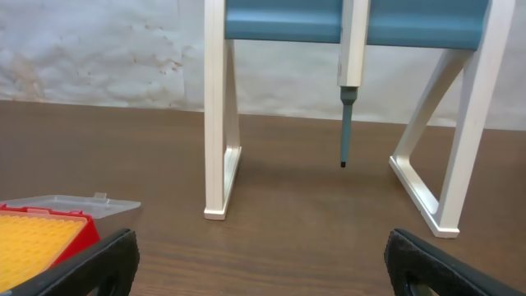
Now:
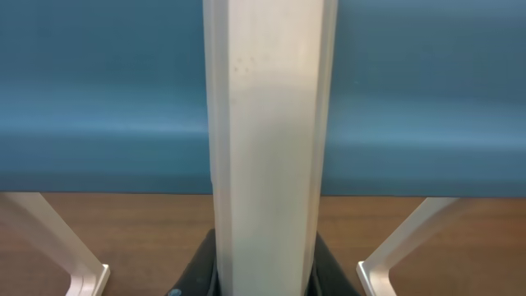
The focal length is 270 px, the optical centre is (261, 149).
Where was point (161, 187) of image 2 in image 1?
[323, 36]
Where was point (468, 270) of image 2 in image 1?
[478, 170]
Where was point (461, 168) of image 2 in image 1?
[425, 32]
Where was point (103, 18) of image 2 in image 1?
out of view
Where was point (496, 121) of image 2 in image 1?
[437, 14]
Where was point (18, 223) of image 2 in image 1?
[229, 90]
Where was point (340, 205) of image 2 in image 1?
[386, 136]
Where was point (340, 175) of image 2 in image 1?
[381, 33]
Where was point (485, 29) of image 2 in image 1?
out of view
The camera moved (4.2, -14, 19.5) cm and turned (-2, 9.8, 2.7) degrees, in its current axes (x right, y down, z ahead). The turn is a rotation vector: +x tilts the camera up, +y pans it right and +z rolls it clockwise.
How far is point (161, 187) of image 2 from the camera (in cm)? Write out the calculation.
In image 1: (323, 36)
Lens distortion: small
With the camera's turn undone = (323, 36) rotated by (2, -9.8, -2.7) degrees = (271, 26)
Shift in y = 26 - 187 = -161 px
Pixels from centre = 26 - 149 = -123 px
Depth = (focal length * move down - pixels from centre * move ahead) / shift = (270 * (-14) - (-123) * 19.5) / (-161) = (-3780 - (-2398.5)) / (-161) = -1381.5 / (-161) = 8.6 cm
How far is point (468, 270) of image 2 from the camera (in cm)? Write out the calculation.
In image 1: (478, 170)
Lens distortion: small
With the camera's turn undone = (478, 170) rotated by (2, -9.8, -2.7) degrees = (411, 151)
Shift in y = 151 - 270 = -119 px
Pixels from centre = 151 - 149 = 2 px
Depth = (focal length * move down - pixels from centre * move ahead) / shift = (270 * (-14) - 2 * 19.5) / (-119) = (-3780 - 39) / (-119) = -3819 / (-119) = 32.1 cm
